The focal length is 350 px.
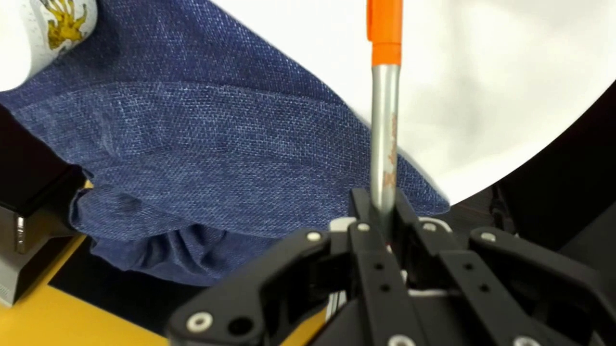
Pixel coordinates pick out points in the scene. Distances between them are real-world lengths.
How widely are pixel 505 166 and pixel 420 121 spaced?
0.092 meters

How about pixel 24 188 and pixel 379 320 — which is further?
pixel 24 188

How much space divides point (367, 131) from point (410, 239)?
0.653 ft

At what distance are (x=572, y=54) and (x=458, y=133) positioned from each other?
0.319 ft

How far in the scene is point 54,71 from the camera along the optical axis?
32.7 centimetres

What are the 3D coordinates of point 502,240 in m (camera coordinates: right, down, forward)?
(0.064, 0.022, 0.117)

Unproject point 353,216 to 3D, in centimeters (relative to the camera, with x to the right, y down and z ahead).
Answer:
(1.8, 1.8, 14.8)

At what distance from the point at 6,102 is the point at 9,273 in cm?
122.9

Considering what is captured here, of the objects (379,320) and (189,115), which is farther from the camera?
(189,115)

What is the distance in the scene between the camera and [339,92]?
1.025 feet

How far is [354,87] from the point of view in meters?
0.308

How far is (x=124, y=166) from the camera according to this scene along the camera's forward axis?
0.394 meters

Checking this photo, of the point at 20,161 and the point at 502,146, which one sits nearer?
the point at 502,146

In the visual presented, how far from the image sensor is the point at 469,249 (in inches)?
4.71

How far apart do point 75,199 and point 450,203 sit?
57.4 centimetres

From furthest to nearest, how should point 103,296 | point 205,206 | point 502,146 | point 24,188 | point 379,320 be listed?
point 103,296, point 24,188, point 205,206, point 502,146, point 379,320

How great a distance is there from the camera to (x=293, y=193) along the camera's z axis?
38.0 cm

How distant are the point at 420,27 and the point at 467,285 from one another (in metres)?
0.229

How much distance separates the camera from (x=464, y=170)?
1.115 feet

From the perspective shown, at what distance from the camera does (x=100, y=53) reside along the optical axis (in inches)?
12.15

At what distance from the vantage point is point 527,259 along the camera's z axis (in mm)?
107

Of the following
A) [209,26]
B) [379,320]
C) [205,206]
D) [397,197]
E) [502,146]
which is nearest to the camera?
[379,320]

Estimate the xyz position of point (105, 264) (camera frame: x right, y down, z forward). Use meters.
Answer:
(-0.667, 0.295, 1.150)
